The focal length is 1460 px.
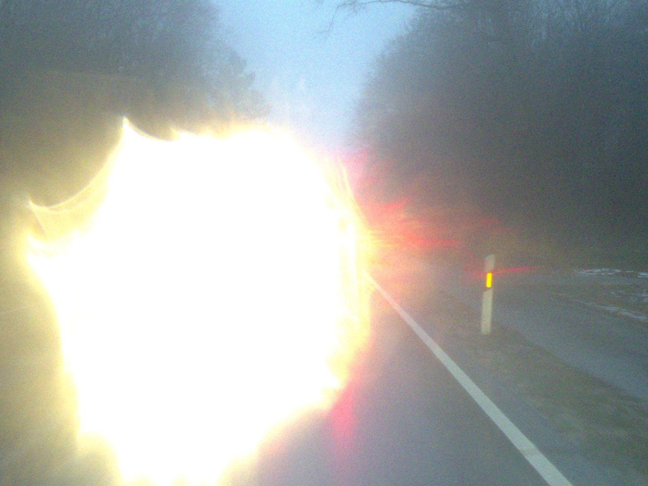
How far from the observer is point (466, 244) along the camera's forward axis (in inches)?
753

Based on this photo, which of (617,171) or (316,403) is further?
(617,171)

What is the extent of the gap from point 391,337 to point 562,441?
1347 centimetres

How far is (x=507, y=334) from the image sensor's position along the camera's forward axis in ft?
62.9

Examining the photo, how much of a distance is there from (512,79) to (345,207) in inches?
1490

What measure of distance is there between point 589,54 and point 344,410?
3356 centimetres

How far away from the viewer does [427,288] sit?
63.7 feet

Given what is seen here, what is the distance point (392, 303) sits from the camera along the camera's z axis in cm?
2299

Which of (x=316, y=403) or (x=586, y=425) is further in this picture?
(x=316, y=403)

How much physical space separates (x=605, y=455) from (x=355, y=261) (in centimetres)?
1335

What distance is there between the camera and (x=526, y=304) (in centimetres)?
1921

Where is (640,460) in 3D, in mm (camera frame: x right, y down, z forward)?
(2020, 1377, 9309)

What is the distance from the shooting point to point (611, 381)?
14.4 m

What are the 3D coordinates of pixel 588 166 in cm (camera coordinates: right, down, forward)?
(972, -278, 5353)

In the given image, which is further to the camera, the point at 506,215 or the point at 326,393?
the point at 326,393

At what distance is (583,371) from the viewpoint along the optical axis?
50.7 feet

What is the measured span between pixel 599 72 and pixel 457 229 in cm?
3542

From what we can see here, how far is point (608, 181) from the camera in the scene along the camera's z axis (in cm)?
5396

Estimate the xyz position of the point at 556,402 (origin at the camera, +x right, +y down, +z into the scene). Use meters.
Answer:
(1.97, 1.34, 12.37)

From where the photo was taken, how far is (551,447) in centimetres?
952

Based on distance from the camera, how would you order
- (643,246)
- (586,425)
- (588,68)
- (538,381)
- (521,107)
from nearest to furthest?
(586,425)
(538,381)
(643,246)
(588,68)
(521,107)

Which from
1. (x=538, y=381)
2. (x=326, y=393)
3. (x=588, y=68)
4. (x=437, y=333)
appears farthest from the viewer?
(x=588, y=68)

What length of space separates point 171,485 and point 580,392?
5.63m
